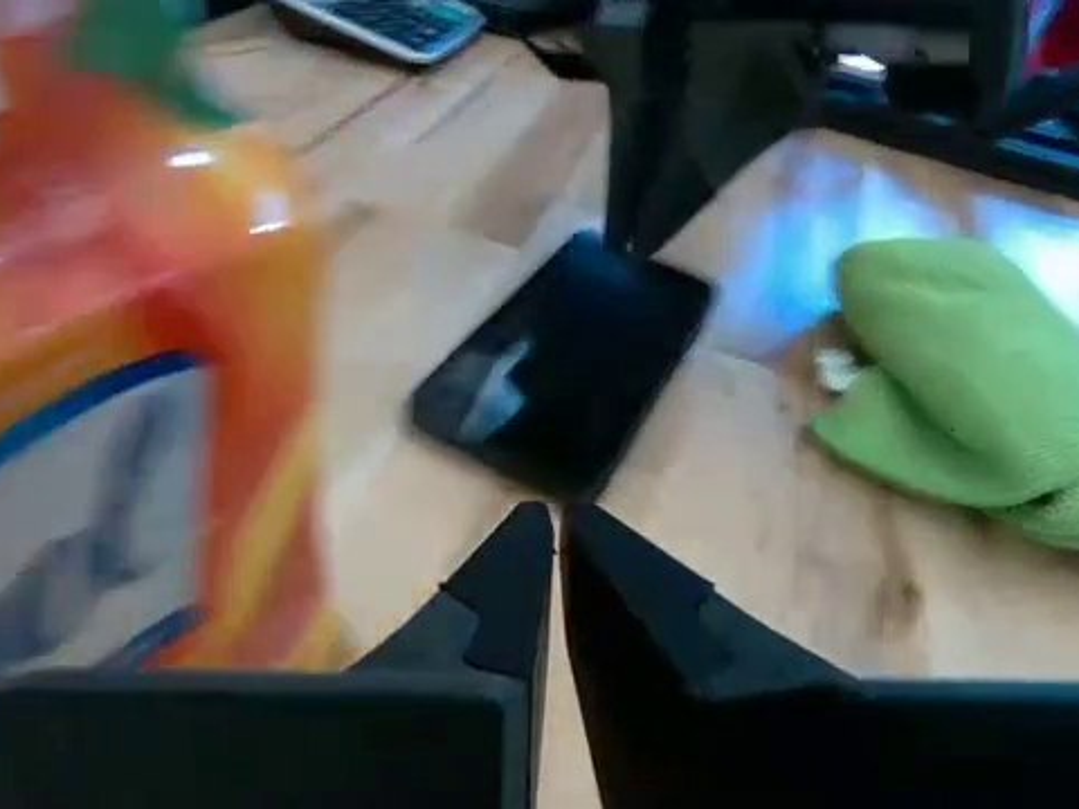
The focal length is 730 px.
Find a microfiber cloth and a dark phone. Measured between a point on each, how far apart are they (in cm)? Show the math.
Microfiber cloth: pixel (994, 416), depth ≈ 26.1 cm
Dark phone: pixel (536, 401), depth ≈ 27.2 cm
Gap across the image ≈ 16.6 cm
Depth gap = 27.2 − 26.1 = 1.1 cm
Straight-line distance = √(gap across the image² + depth gap²) = √(16.6² + 1.1²) = 16.6 cm
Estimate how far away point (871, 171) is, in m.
0.487
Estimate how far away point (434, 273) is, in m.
0.323
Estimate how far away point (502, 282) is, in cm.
32.7
